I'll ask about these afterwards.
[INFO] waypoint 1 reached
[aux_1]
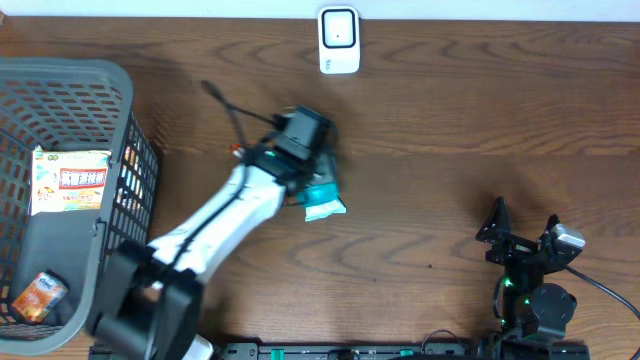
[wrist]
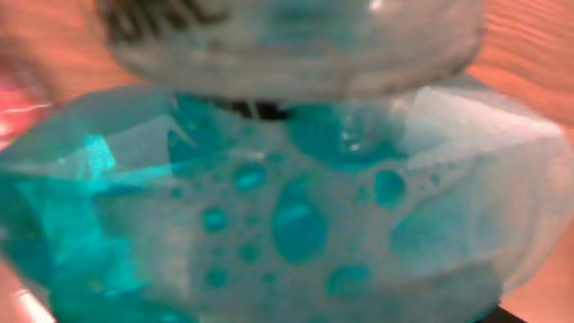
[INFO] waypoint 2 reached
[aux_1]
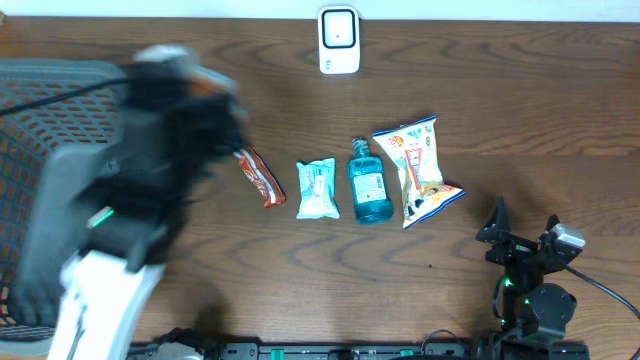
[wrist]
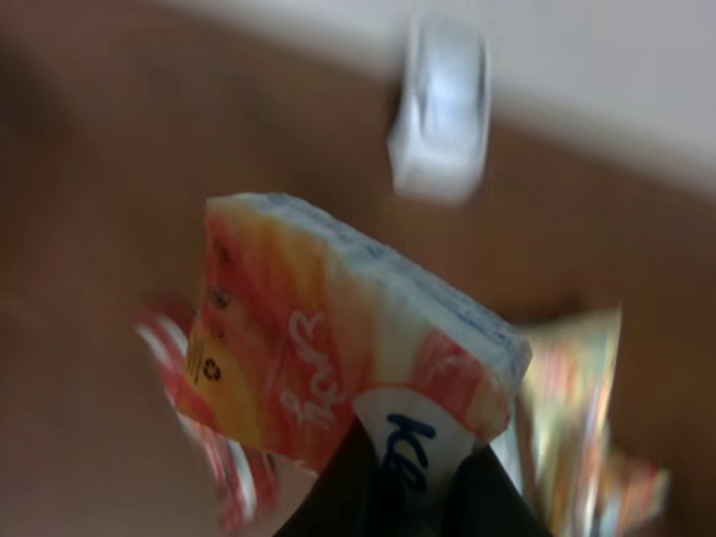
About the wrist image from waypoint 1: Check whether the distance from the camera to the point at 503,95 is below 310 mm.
yep
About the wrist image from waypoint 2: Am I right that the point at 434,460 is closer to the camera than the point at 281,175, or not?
yep
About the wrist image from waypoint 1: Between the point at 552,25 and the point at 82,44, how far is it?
The distance of the point at 82,44 from the point at 552,25 is about 321 mm.
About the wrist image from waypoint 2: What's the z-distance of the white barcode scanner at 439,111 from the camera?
The z-distance from the camera to the white barcode scanner at 439,111 is 485 mm.
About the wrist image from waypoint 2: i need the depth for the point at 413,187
Measured from the camera, the point at 413,187 is 486 mm away.
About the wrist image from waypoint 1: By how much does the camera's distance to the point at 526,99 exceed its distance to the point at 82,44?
From the camera, the point at 526,99 is more distant than the point at 82,44 by 75 mm.
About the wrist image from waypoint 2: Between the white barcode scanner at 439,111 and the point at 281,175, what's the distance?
The direct distance between the white barcode scanner at 439,111 and the point at 281,175 works out to 172 mm.
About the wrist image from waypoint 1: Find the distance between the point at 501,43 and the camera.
The depth of the point at 501,43 is 213 mm.
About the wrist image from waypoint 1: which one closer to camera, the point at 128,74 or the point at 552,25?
Checking the point at 128,74 against the point at 552,25, the one with less depth is the point at 128,74.
